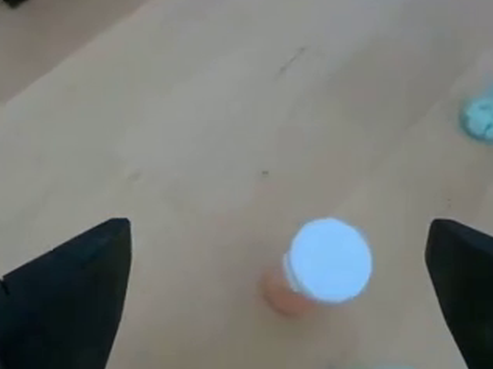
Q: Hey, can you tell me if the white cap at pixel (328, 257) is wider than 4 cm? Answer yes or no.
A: no
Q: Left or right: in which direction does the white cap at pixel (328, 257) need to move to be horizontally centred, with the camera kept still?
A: left
